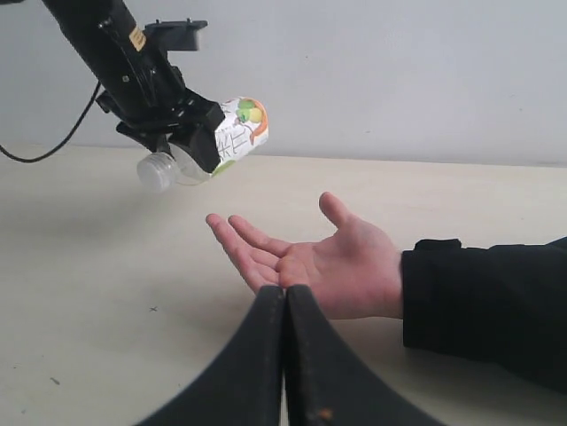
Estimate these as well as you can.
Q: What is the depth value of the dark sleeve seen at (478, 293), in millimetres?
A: The dark sleeve seen at (478, 293) sits about 290 mm away.
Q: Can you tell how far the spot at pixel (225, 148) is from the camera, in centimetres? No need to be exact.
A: That's 46 cm.
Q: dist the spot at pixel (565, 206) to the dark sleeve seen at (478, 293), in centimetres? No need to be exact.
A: ~33 cm
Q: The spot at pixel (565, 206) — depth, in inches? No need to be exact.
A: Approximately 21 in.
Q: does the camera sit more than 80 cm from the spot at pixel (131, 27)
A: no
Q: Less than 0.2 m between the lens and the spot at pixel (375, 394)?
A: yes
